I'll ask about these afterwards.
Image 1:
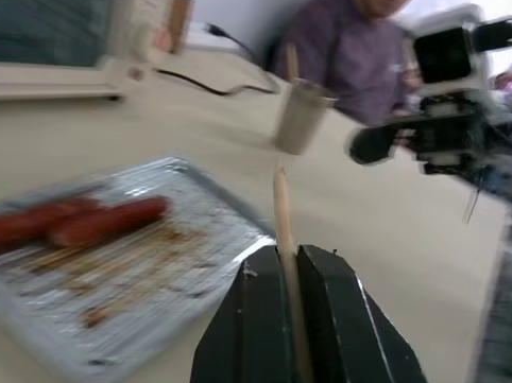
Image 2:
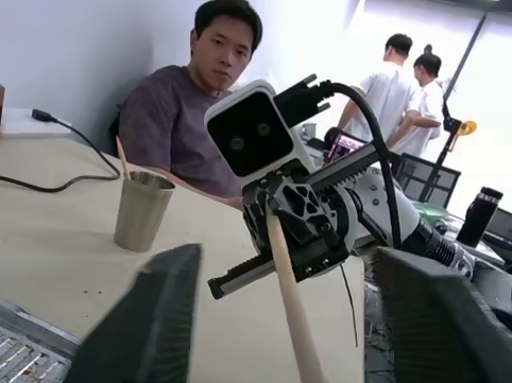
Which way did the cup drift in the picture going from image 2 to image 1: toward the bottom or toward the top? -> Toward the top
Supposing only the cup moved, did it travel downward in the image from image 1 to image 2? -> Yes
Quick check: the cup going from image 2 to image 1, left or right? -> Right
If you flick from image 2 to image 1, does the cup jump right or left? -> Right
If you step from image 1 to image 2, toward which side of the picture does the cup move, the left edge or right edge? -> Left edge
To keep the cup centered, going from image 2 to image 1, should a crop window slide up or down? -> Up
